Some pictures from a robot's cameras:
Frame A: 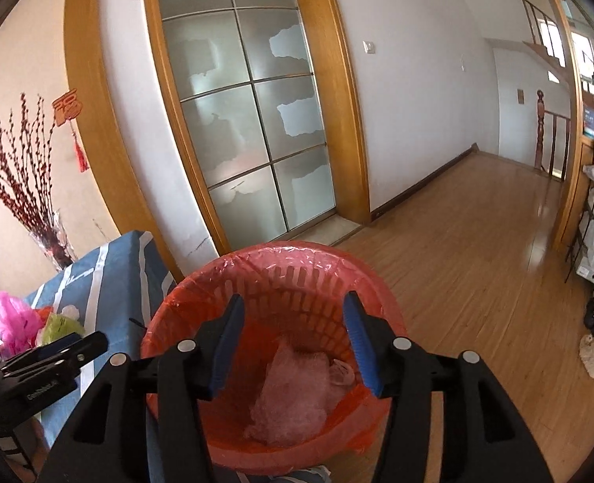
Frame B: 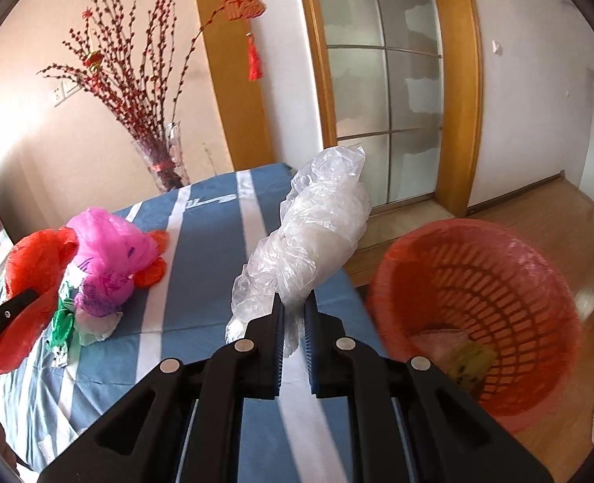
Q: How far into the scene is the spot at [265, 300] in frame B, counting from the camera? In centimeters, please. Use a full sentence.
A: The range from the camera to the spot at [265, 300] in frame B is 11.4 cm.
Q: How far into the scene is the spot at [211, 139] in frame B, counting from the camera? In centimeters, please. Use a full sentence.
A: The camera sees the spot at [211, 139] in frame B at a depth of 79.2 cm.
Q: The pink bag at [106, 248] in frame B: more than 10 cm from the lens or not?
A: Yes.
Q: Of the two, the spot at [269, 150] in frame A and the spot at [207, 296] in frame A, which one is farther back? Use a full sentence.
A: Checking the spot at [269, 150] in frame A against the spot at [207, 296] in frame A, the farther from the camera turns out to be the spot at [269, 150] in frame A.
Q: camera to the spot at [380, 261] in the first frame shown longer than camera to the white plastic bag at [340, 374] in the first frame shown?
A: Yes.
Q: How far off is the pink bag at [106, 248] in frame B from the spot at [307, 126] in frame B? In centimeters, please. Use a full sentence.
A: In the real scene, the spot at [307, 126] in frame B and the pink bag at [106, 248] in frame B are separated by 82.0 cm, point to point.
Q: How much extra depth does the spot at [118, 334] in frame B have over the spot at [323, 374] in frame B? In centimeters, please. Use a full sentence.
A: Seen from the camera, the spot at [118, 334] in frame B lies further off than the spot at [323, 374] in frame B by about 13.5 cm.
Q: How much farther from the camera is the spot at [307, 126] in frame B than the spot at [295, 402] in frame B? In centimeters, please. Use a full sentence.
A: The camera's distance to the spot at [307, 126] in frame B is greater than its distance to the spot at [295, 402] in frame B by 70.8 cm.
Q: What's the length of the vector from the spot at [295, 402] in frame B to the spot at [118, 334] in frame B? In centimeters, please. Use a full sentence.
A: The vector from the spot at [295, 402] in frame B to the spot at [118, 334] in frame B has a length of 20.7 cm.
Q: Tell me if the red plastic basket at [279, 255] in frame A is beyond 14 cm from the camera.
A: Yes.
